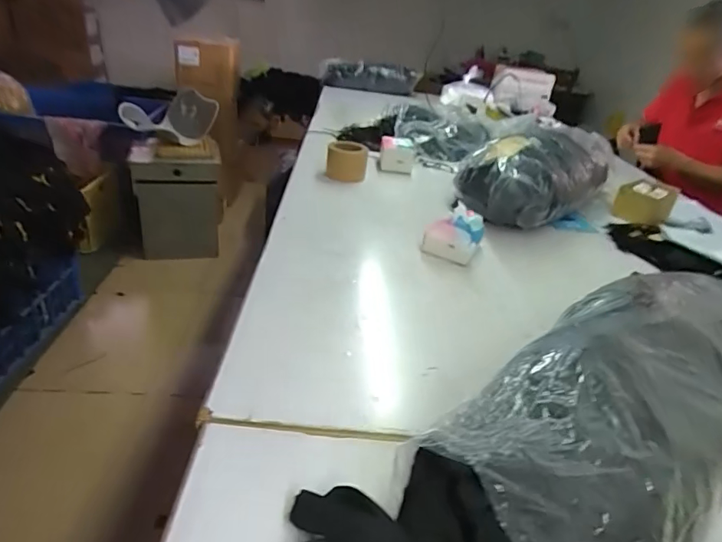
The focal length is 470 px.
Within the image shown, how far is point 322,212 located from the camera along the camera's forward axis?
109.5 centimetres

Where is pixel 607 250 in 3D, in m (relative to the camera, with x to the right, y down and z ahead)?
(0.559, -0.047, 1.073)

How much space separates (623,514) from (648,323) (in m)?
0.25

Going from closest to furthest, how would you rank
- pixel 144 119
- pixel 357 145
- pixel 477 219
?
1. pixel 477 219
2. pixel 357 145
3. pixel 144 119

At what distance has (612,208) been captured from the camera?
1.24 m

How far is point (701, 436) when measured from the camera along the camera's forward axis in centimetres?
42.3

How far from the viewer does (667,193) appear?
3.945 feet

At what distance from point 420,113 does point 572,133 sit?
487 millimetres

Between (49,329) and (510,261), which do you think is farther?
(49,329)

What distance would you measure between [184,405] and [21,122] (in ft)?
5.42

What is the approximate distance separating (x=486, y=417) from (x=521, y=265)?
64.3 centimetres

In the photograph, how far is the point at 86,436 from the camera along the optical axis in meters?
1.43

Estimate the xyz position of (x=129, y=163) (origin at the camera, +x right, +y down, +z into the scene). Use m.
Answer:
(-0.988, -0.458, 2.015)

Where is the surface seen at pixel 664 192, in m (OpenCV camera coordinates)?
(0.767, -0.198, 1.196)

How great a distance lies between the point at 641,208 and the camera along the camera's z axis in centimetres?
121.7

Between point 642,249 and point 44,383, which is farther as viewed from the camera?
point 44,383

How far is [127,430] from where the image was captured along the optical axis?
1451 millimetres

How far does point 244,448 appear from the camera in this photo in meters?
0.48

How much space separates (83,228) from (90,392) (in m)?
0.58

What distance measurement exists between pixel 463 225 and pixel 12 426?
145.1 centimetres

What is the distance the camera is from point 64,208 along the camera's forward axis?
150.6cm

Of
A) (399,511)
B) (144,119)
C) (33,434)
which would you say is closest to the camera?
(399,511)

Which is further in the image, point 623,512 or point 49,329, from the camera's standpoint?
point 49,329
